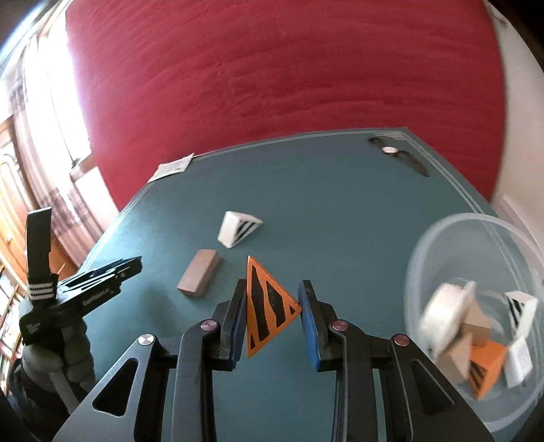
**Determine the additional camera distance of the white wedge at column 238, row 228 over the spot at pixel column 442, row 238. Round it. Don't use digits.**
ten centimetres

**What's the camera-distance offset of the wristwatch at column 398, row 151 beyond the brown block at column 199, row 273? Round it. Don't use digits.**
eleven centimetres

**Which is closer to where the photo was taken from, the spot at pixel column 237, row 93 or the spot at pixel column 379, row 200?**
the spot at pixel column 379, row 200

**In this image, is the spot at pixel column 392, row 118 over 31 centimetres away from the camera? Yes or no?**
yes

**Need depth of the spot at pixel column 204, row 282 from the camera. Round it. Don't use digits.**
twenty-one centimetres

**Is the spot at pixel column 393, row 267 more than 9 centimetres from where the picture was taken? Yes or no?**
yes

